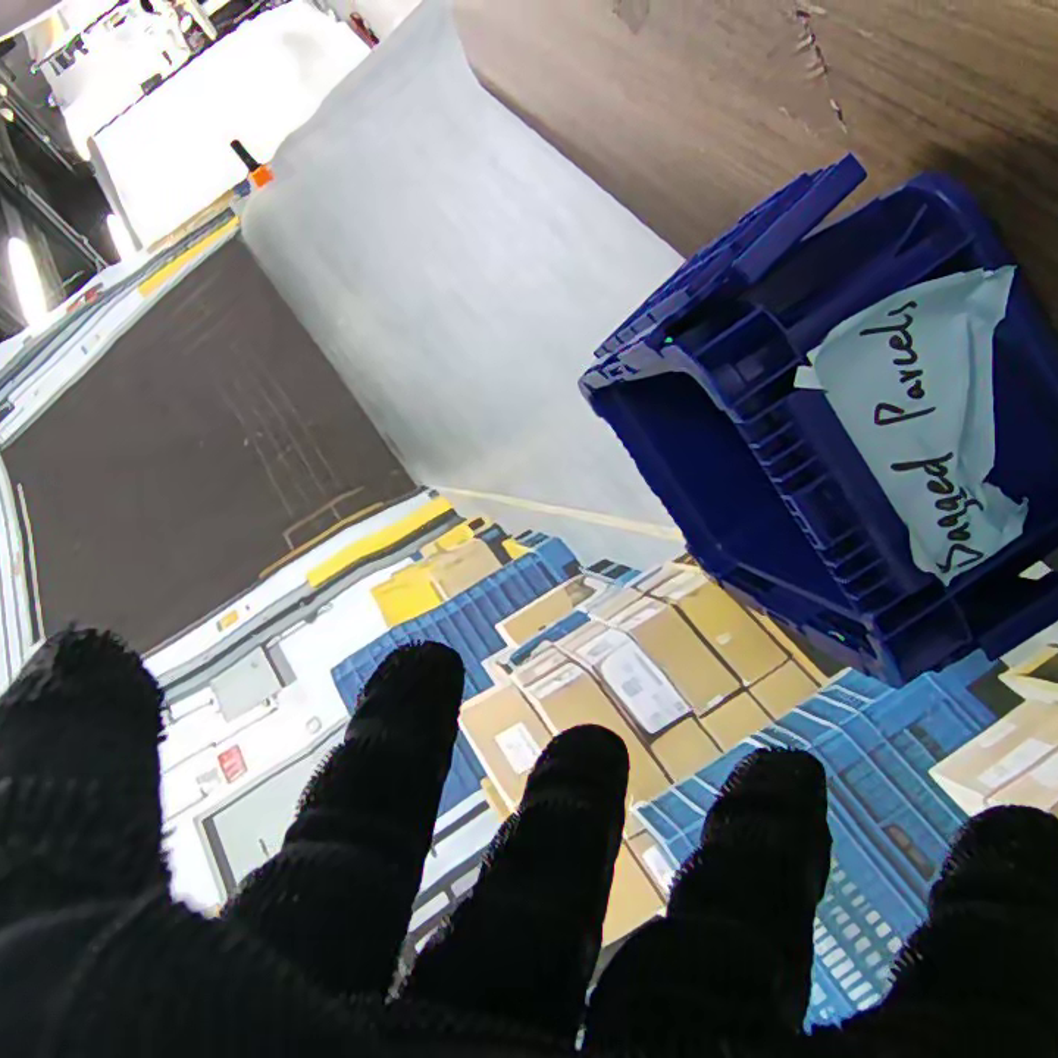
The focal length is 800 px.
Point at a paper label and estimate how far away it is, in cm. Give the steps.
Location: (1026, 754)
Edge pixels: (980, 786), (1044, 742)
Size in pixels = sqrt((1044 - 980)**2 + (786 - 742)**2) = 78 px
Physical size ~ 5.1 cm
Depth = focal length * physical size / size in pixels = 800 * 5.1 / 78 = 52.3 cm
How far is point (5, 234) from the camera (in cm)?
454.1
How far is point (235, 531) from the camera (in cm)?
77.9
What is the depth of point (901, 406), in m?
0.35
